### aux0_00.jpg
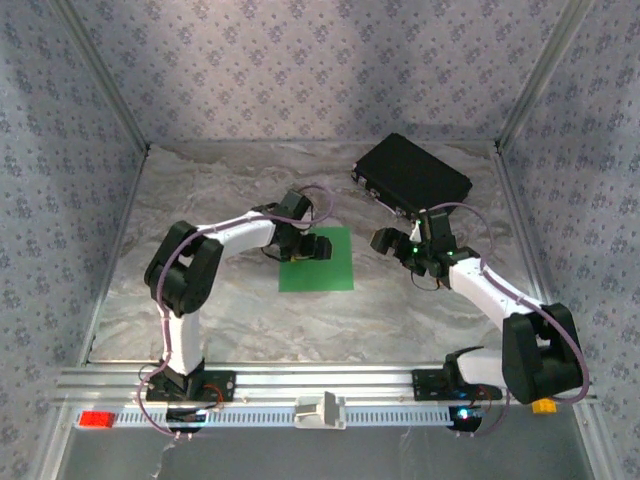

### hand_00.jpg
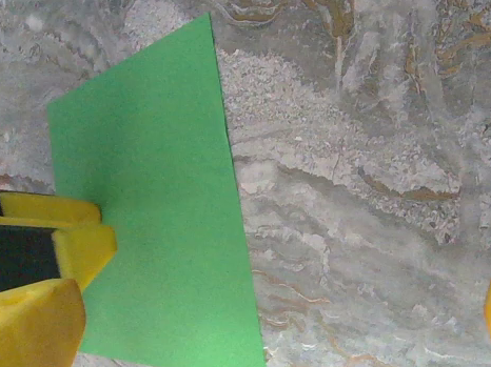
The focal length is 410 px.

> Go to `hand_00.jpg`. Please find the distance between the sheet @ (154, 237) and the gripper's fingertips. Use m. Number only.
0.180
